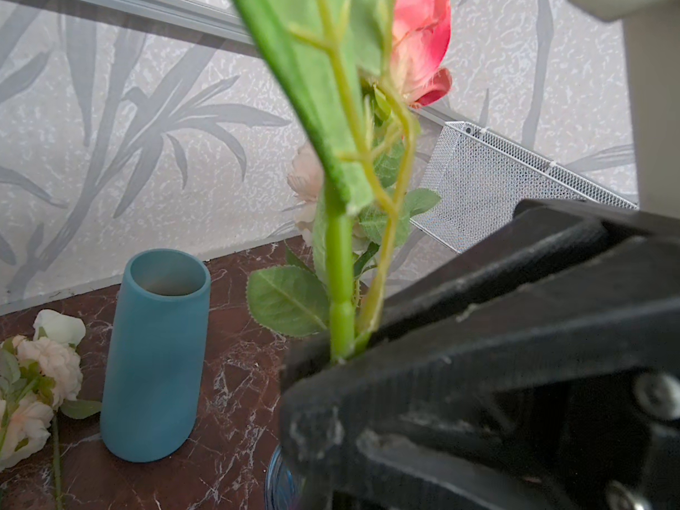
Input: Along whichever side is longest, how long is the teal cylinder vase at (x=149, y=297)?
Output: around 22.0 centimeters
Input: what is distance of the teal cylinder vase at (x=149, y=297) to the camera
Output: around 31.0 centimeters
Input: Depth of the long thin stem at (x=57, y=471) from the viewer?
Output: around 37.5 centimeters
